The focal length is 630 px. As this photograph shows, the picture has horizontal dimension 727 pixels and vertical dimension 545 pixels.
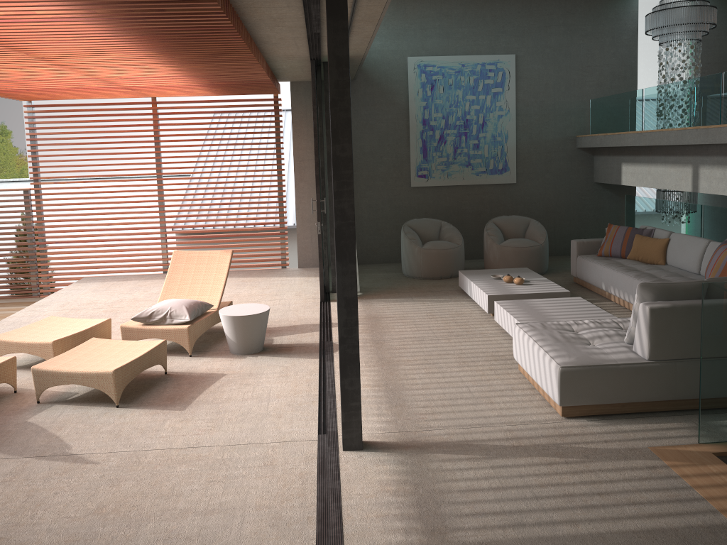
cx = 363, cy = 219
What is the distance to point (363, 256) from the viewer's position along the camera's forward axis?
1019cm

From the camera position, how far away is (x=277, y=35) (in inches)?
237

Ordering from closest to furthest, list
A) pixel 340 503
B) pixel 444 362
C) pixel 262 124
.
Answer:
1. pixel 340 503
2. pixel 444 362
3. pixel 262 124

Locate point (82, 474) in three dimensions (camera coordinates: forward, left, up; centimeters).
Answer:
(367, 164, -149)

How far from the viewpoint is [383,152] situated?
10.0m

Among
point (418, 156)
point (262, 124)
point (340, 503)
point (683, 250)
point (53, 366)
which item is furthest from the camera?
point (262, 124)

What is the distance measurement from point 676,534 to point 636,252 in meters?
5.08

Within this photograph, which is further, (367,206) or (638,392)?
(367,206)

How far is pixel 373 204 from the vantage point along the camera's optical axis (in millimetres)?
10113

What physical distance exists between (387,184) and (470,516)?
287 inches

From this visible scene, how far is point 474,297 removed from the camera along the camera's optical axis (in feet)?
23.9

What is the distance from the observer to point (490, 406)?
439cm

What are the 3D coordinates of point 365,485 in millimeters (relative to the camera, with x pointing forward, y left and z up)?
(3404, -10, -1443)

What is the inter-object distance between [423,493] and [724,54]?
386 inches

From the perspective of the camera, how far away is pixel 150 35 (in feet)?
16.0

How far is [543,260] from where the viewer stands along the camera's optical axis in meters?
8.85

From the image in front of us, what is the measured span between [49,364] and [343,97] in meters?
3.16

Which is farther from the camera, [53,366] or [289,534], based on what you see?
[53,366]

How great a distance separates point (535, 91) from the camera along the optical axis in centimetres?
1009

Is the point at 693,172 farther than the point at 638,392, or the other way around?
the point at 693,172

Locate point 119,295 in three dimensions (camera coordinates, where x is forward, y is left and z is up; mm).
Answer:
(8524, 3313, -1029)

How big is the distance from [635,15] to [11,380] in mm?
9892

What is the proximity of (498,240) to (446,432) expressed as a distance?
5271mm
